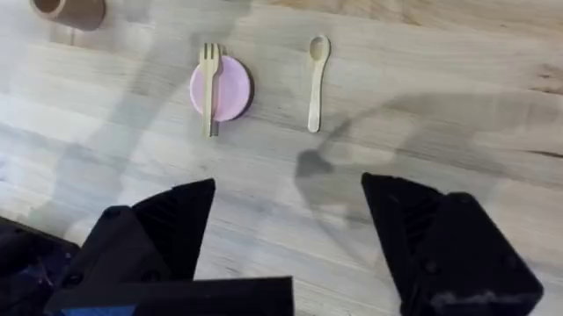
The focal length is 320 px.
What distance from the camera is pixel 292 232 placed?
0.399 metres

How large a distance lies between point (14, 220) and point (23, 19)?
31.4 centimetres

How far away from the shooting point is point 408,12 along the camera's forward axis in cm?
33.9

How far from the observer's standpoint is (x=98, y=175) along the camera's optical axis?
0.464 metres

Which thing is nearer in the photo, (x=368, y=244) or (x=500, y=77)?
(x=500, y=77)

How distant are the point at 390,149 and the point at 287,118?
123 mm

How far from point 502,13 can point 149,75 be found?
411 millimetres

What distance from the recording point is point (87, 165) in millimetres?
467

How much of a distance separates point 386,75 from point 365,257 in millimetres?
211

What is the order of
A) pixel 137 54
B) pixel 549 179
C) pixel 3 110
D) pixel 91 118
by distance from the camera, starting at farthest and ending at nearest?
pixel 3 110 > pixel 91 118 > pixel 137 54 > pixel 549 179

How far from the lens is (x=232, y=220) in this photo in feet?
1.371

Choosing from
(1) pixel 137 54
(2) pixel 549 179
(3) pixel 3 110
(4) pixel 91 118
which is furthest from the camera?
(3) pixel 3 110

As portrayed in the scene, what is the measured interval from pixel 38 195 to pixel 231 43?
391 millimetres

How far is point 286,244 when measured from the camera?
402 millimetres

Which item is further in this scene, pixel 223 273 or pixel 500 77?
pixel 223 273

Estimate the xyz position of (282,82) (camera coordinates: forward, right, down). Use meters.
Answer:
(0.381, -0.003, -0.084)

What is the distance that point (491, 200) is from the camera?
13.33 inches

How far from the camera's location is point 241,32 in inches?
15.24

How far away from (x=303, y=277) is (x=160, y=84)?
1.018 feet

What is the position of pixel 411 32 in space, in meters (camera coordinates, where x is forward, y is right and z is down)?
(0.340, 0.133, -0.129)

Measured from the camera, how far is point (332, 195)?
1.250 feet

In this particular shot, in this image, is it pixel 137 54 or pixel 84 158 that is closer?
pixel 137 54

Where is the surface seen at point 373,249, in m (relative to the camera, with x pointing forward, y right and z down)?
(0.376, 0.103, 0.113)
